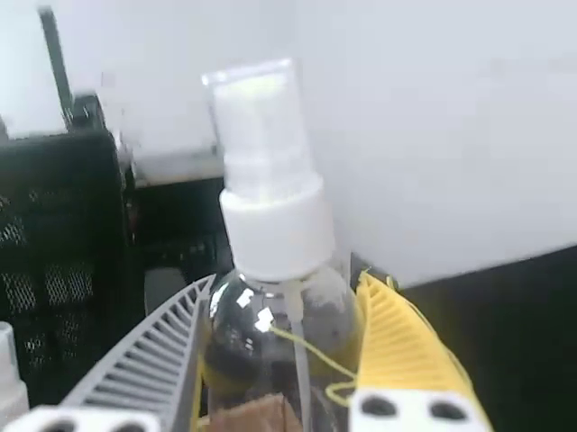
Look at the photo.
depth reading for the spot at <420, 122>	39.3 inches
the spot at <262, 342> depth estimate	3.8 inches
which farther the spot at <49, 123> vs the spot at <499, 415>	The spot at <49, 123>
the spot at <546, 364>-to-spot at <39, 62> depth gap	45.7 inches
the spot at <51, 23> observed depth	59.2 inches
